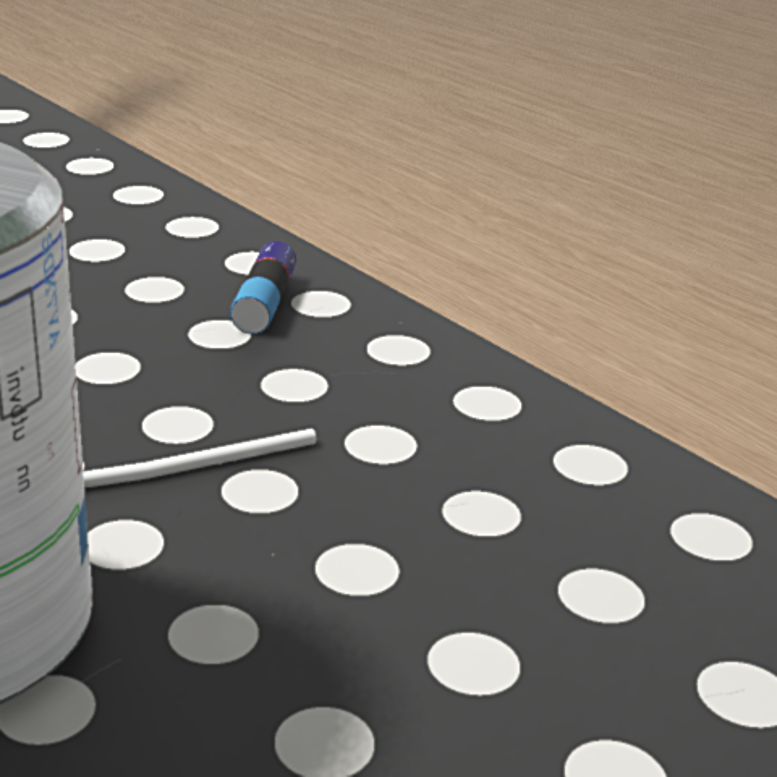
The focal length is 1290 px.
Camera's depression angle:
29 degrees
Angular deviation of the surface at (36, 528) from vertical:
0 degrees
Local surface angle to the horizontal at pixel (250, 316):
90 degrees
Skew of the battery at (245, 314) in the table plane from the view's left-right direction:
83 degrees
